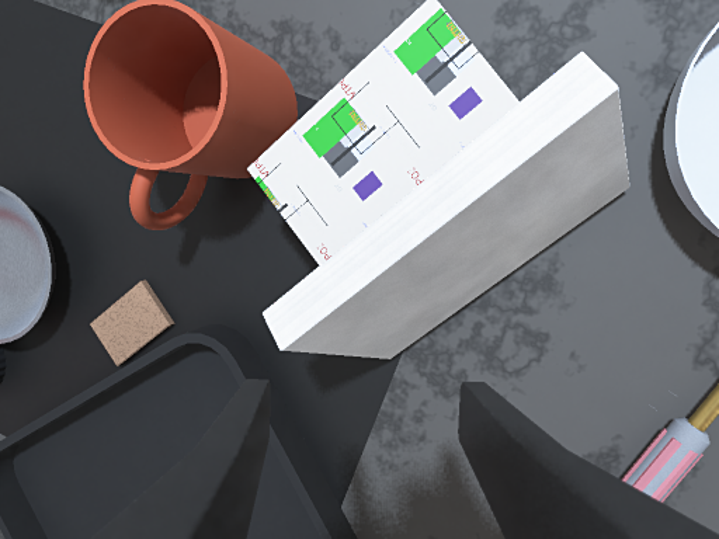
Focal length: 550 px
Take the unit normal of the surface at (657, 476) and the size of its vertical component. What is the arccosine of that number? 9 deg.
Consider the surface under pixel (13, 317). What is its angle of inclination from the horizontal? 37 deg.
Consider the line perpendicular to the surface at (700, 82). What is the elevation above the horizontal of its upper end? 90 deg.
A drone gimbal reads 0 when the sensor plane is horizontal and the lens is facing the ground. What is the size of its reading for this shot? 17 deg.
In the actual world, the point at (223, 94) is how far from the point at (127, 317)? 192 mm.
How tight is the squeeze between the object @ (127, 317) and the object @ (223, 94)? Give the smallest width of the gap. 64 mm.
